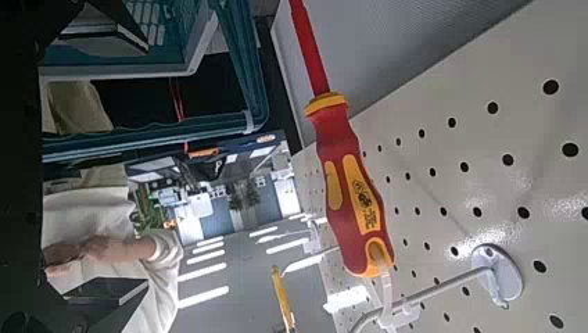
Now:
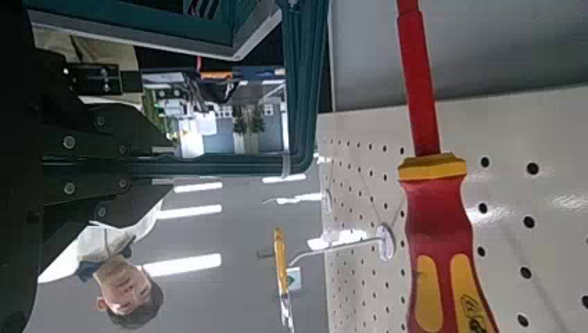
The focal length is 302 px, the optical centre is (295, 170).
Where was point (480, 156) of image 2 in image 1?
[395, 137]
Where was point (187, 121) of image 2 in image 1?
[183, 207]
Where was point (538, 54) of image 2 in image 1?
[410, 61]
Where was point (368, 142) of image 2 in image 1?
hidden
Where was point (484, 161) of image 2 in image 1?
[398, 141]
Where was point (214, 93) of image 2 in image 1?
[203, 172]
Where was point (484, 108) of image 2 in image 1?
[386, 104]
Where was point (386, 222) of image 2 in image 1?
hidden
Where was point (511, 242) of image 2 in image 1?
[429, 191]
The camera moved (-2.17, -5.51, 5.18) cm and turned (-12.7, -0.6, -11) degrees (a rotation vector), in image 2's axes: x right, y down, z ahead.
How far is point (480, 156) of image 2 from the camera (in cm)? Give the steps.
Same point in image 1: (395, 137)
Lens distortion: small
Without the rotation = (395, 137) rotated by (12.7, 0.6, 11) degrees = (414, 88)
Shift in y = 88 − 156 = -68 px
Pixels from centre = 88 − 170 = -82 px
Depth = (focal length × move down − pixels from centre × move ahead) ÷ shift = (302 × (-5.51) − (-82) × 5.18) ÷ (-68) = (-1664.02 − (-424.76)) ÷ (-68) = -1239.26 ÷ (-68) = 18.2 cm
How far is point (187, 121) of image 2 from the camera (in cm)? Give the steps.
Same point in image 1: (183, 207)
Lens distortion: small
Without the rotation = (183, 207) rotated by (12.7, 0.6, 11) degrees = (187, 118)
Shift in y = 118 − 121 = -3 px, too small to triangulate
Depth by eye ≈ 537.2 cm
